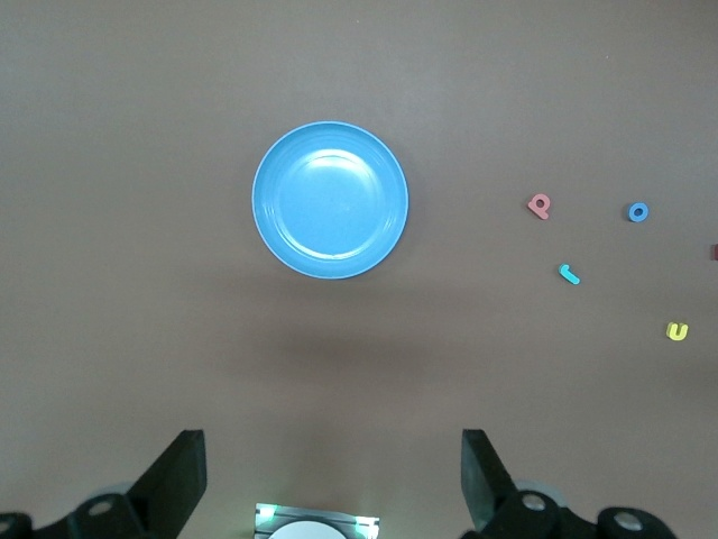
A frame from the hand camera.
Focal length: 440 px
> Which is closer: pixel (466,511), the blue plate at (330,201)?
Between pixel (466,511) and the blue plate at (330,201), the one more in the foreground is the blue plate at (330,201).
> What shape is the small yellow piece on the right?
It is shaped like the letter U.
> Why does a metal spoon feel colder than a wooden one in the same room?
Metal conducts heat away from your hand faster than wood does.
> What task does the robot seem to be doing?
Possibly sorting small pieces onto a plate
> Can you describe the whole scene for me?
A round blue plate sits on a plain brownish-grey surface, with a few small colourful letter-like pieces scattered to its right. Two dark gripper fingers reach in from the bottom corners, and part of a silvery object with a white rounded top shows between them.
